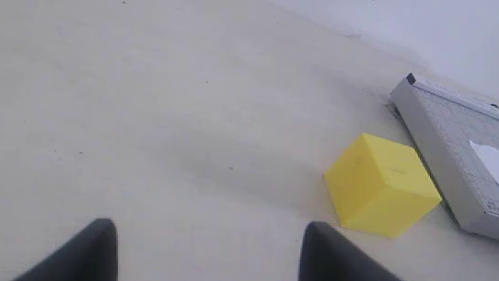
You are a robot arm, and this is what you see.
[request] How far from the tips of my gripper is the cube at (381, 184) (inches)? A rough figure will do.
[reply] 11 inches
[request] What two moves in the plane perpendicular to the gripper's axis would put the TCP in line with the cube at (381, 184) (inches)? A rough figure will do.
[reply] 5 inches right; 3 inches down
